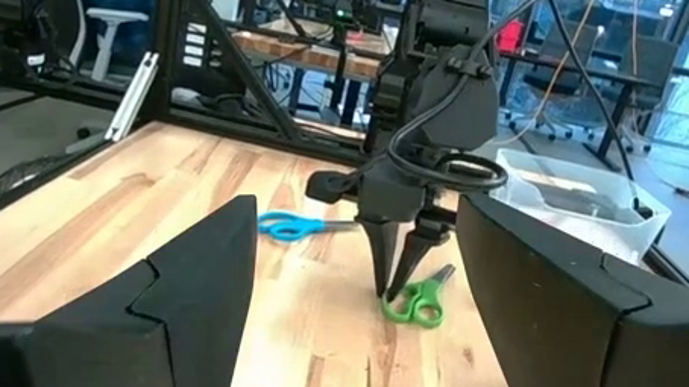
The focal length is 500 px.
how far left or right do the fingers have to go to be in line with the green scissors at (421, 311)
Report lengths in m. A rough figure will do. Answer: right 0.08 meters
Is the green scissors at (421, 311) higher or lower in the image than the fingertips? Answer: lower
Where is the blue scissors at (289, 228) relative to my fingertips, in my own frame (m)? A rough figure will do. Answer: left 0.05 meters, down 0.23 meters, forward 0.37 meters
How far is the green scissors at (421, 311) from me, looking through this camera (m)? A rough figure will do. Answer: 0.45 meters
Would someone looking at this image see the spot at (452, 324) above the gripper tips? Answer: no
